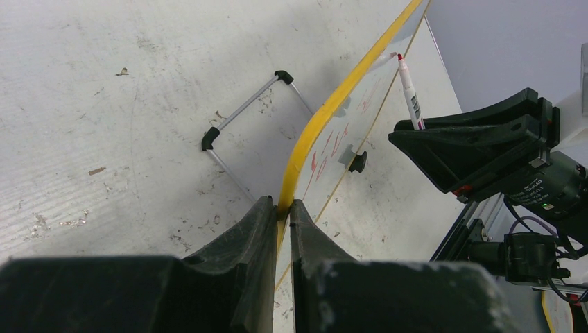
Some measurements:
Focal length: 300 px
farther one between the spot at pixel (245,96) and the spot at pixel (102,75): the spot at pixel (245,96)
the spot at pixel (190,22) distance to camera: 32.0 centimetres
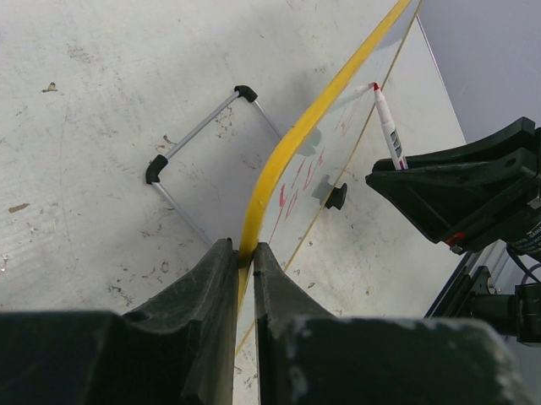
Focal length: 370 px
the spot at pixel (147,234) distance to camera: 29.1 centimetres
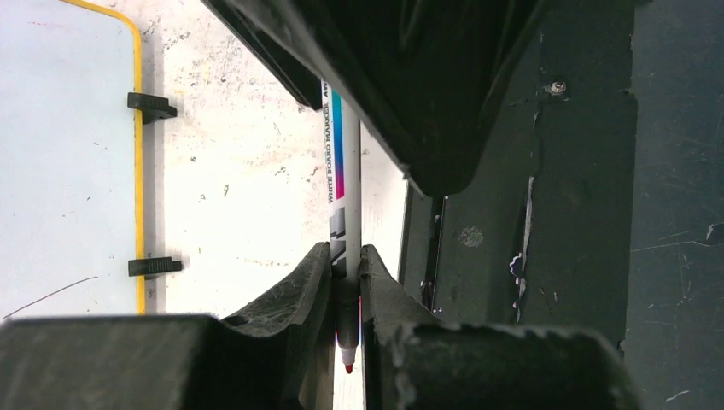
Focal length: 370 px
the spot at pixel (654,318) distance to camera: 25.4 centimetres
